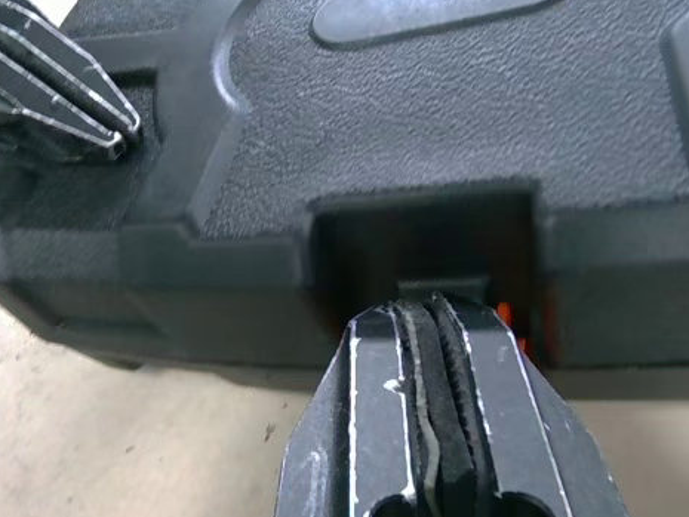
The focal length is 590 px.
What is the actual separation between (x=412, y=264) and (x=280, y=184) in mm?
26

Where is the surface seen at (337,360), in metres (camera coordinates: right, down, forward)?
(-0.001, 0.013, 0.072)

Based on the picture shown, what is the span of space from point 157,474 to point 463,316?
0.101 meters

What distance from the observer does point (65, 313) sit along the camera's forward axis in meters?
0.133

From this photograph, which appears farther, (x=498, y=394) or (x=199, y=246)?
(x=199, y=246)

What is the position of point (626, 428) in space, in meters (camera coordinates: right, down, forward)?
(0.052, 0.032, 0.107)

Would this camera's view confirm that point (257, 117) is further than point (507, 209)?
Yes

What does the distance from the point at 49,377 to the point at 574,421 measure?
0.159 metres

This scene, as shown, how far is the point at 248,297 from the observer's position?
0.326 ft

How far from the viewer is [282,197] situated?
0.099 metres

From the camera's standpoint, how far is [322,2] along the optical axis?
5.07 inches

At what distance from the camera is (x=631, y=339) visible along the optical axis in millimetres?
90

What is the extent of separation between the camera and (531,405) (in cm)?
6.5

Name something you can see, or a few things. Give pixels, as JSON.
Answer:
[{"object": "orange latch", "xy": [504, 311]}]

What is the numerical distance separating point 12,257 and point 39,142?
0.082ft

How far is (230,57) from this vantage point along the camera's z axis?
0.130 meters

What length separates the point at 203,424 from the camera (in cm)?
14.8

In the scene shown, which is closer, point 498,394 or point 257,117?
point 498,394
